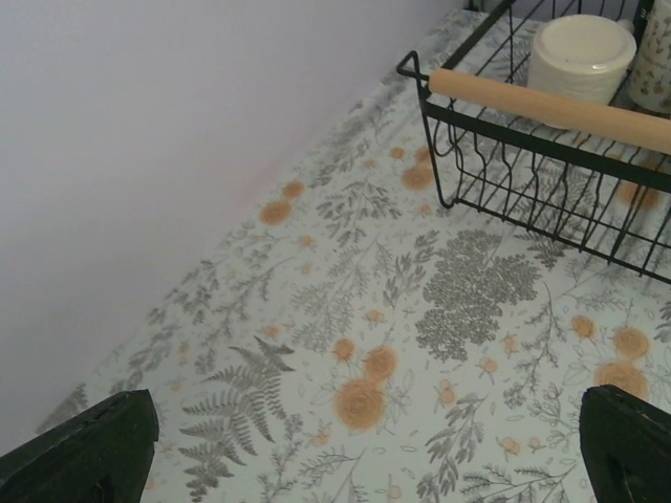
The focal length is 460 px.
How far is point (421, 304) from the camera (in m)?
0.453
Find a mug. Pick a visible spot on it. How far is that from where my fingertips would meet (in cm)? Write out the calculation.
Where the fingertips would meet: pixel (364, 414), depth ≈ 9.5 cm
Mug: pixel (584, 44), depth ≈ 47.2 cm
Forward = object depth - fingertip depth = 47.2 - 9.5 = 37.7 cm
Right of the fingertips ≈ 23.8 cm
Down from the fingertips ≈ -25.0 cm
Total distance = √(forward² + right² + down²) = √(37.7² + 23.8² + (-25.0)²) = 51.1 cm
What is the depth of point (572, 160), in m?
0.332
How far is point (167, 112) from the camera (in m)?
0.437
